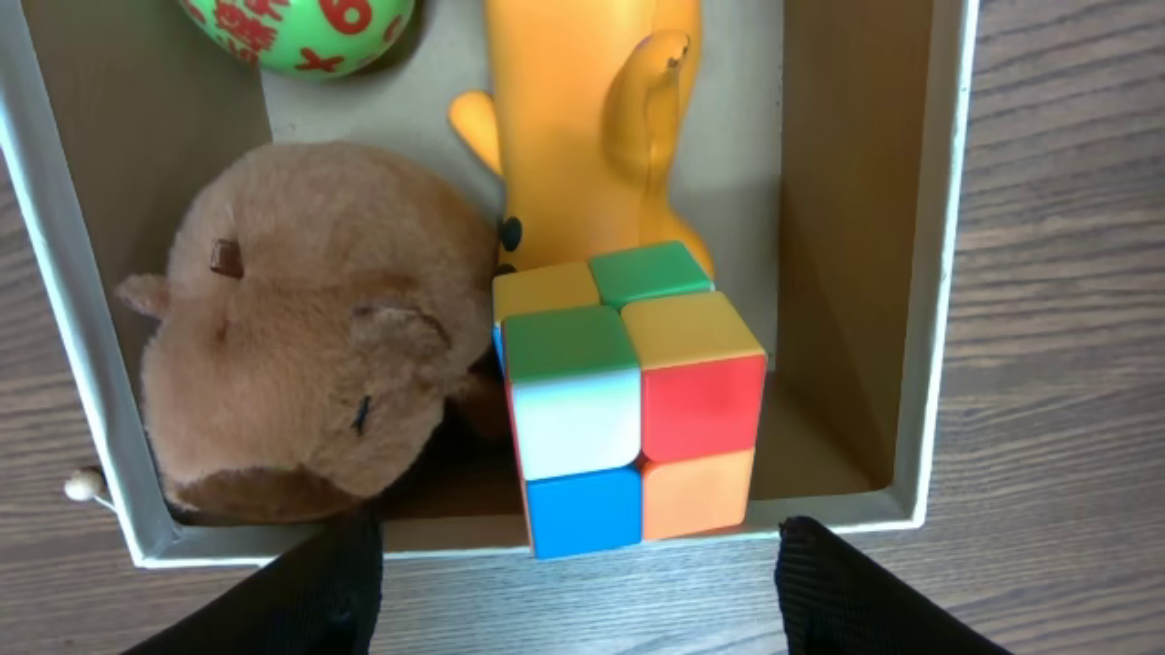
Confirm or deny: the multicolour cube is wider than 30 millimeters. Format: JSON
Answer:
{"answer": true}
